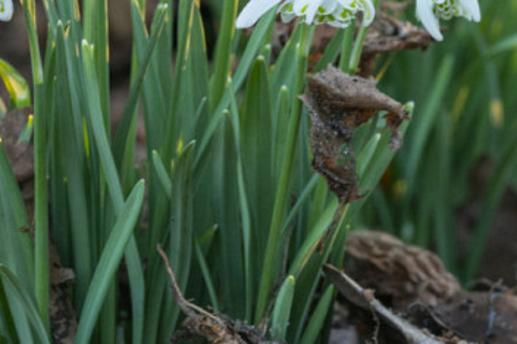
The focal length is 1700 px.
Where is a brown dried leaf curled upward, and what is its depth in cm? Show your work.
Pixel: (341, 122)
Edge pixels: (340, 199), (348, 74)
Apparent size = sqrt((348 - 340)^2 + (199 - 74)^2) = 125 px
True size: about 2.8 cm
Distance from the camera = focal length * true size / apparent size = 1700 * 2.8 / 125 = 38.1 cm
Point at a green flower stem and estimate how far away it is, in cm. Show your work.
Pixel: (284, 178)
Edge pixels: (257, 325), (307, 25)
Apparent size = sqrt((307 - 257)^2 + (325 - 25)^2) = 304 px
True size: about 7.2 cm
Distance from the camera = focal length * true size / apparent size = 1700 * 7.2 / 304 = 40.3 cm
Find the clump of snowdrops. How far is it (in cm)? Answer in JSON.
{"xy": [187, 81], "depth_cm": 41.6}
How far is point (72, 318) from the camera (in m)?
0.41
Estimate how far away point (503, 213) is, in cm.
52.8
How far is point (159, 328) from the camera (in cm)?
42.1
